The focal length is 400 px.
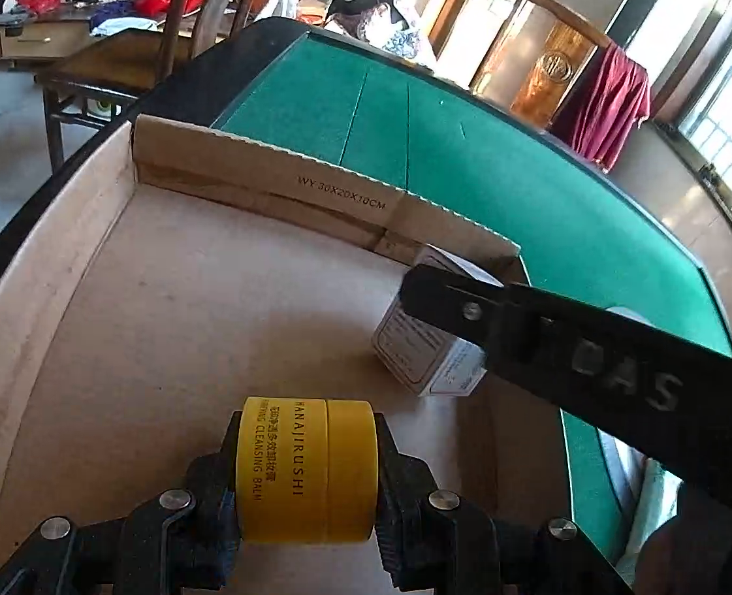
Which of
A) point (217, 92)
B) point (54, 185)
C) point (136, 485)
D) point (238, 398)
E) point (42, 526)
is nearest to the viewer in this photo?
point (42, 526)

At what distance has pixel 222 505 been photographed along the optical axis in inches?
2.76

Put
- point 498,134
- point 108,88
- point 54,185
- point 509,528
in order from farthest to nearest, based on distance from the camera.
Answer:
point 108,88 → point 498,134 → point 54,185 → point 509,528

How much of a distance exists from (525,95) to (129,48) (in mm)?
1129

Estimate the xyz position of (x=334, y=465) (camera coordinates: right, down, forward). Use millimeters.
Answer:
(-7, 38, 86)

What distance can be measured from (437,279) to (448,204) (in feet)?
0.546

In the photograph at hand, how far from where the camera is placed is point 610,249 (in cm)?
38.5

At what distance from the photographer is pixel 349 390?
0.157 metres

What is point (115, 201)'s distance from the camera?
6.00 inches

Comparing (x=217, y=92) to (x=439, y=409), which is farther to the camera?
(x=217, y=92)

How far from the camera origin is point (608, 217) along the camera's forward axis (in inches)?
17.60

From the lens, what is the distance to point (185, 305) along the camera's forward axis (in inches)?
5.80

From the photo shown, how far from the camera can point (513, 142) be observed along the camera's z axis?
1.454 feet

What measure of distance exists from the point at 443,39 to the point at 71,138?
1718 millimetres

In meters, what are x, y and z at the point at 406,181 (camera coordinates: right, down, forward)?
(0.030, -0.083, 0.281)

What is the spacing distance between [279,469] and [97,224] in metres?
0.130

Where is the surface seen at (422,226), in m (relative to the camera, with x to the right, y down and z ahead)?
(0.028, -0.035, 0.198)

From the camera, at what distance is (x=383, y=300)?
19.2 centimetres

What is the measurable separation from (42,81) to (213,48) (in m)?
0.753

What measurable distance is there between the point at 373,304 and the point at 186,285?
3.33 inches

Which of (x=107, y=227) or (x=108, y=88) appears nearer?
(x=107, y=227)

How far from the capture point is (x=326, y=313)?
0.573 feet

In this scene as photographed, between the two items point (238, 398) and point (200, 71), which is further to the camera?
point (200, 71)
